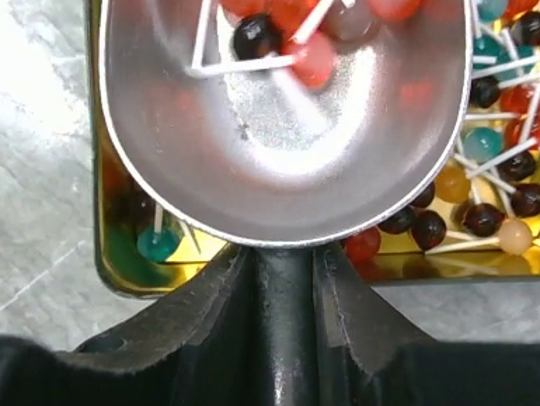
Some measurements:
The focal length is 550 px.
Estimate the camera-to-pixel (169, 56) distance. 12.7 cm
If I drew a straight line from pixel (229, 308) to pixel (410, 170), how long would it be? 4.6 cm
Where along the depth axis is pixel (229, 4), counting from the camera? 13.8 cm
